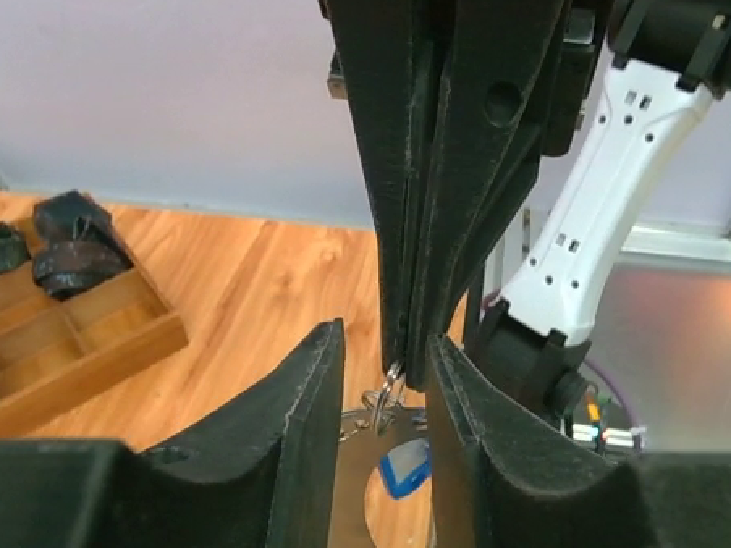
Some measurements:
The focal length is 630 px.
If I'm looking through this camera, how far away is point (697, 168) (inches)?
It's 27.3 in away.
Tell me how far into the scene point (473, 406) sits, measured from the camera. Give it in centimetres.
Estimated at 9.5 cm.
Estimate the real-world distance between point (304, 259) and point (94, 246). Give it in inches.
About 8.9 in apart.
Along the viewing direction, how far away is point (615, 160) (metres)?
0.422 m from the camera.
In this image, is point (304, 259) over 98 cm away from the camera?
No
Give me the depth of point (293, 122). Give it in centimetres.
76.5 cm.
